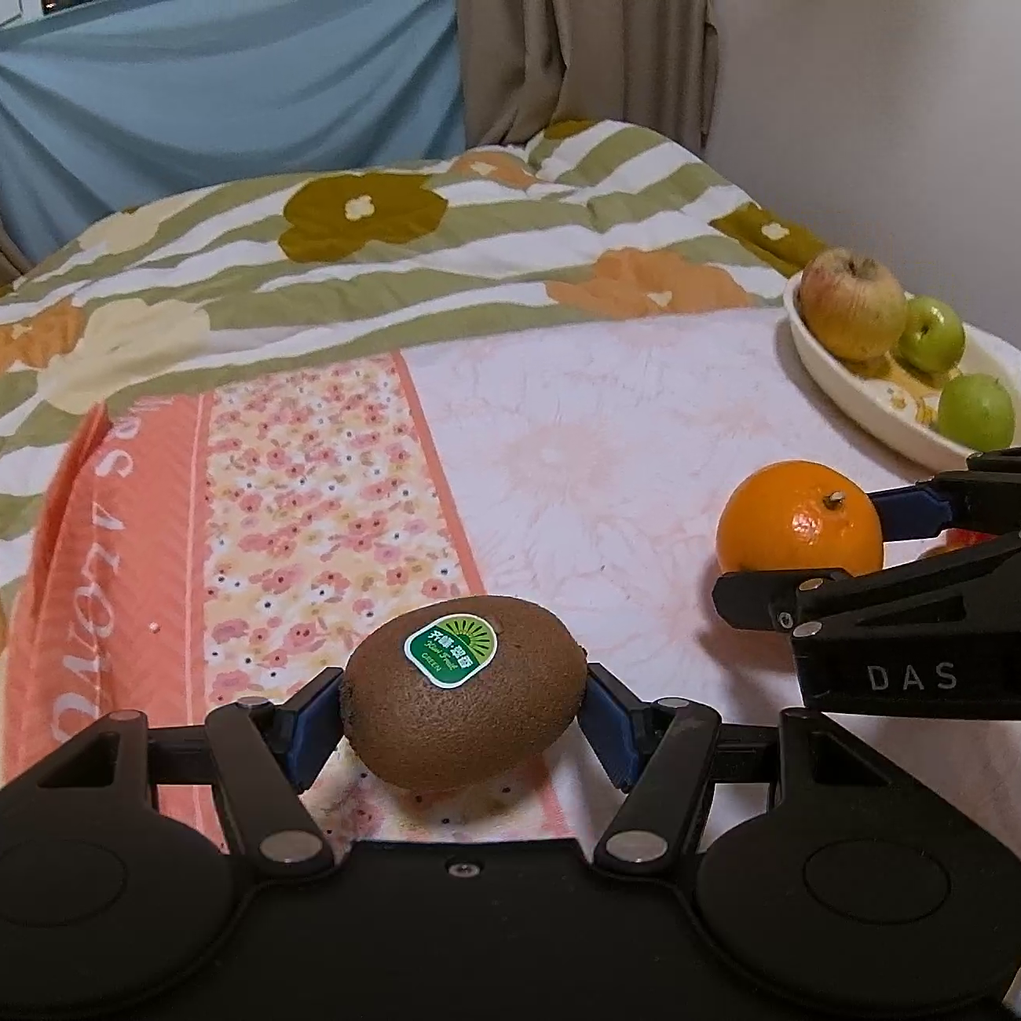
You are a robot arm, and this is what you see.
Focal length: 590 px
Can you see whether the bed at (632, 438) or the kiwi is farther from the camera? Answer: The bed
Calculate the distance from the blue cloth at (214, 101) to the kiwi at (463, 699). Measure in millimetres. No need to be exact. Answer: Approximately 1441 millimetres
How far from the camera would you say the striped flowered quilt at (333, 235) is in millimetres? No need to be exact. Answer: Approximately 768 millimetres
